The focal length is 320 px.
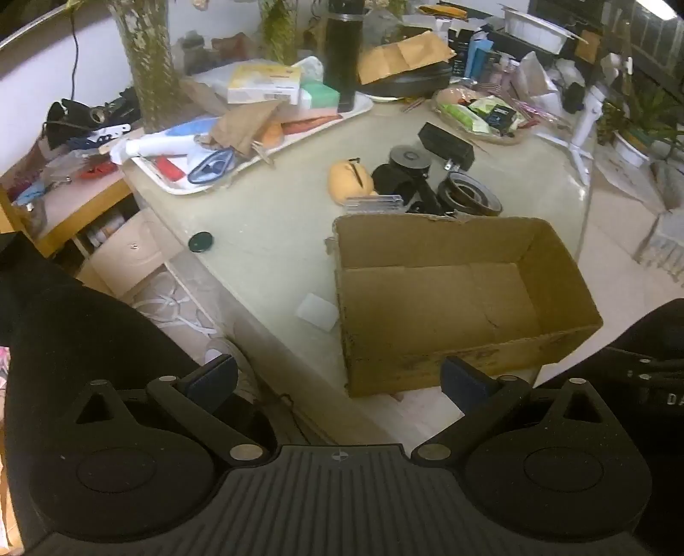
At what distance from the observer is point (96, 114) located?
0.495m

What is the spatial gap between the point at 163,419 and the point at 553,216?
1.791 ft

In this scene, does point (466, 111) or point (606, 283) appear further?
point (606, 283)

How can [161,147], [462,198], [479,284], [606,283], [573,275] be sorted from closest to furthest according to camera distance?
[573,275] → [479,284] → [462,198] → [161,147] → [606,283]

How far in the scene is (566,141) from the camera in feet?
1.847

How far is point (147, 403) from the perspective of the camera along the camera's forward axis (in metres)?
0.078

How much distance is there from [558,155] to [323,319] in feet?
2.179

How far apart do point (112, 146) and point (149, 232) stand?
0.291m

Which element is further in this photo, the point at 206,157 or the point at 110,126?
the point at 110,126

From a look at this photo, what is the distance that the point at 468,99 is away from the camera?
0.617 meters

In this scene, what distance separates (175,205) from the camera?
38.3cm

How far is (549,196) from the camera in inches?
17.75

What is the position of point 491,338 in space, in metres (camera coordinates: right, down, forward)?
(0.152, 0.053, 0.288)

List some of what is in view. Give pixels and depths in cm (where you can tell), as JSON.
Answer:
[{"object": "tape roll", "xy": [470, 195], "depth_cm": 39.4}, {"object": "black cylinder", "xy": [409, 159], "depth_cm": 39.7}, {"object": "small dark disc", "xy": [201, 242], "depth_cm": 34.0}, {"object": "black adapter block", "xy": [445, 144], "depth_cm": 42.6}, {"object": "clear case", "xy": [374, 203]}]

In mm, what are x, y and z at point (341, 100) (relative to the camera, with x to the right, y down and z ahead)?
(4, -347, 527)

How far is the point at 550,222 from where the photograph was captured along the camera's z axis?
411 mm

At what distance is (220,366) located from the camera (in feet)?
0.390

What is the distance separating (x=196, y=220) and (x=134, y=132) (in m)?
0.290
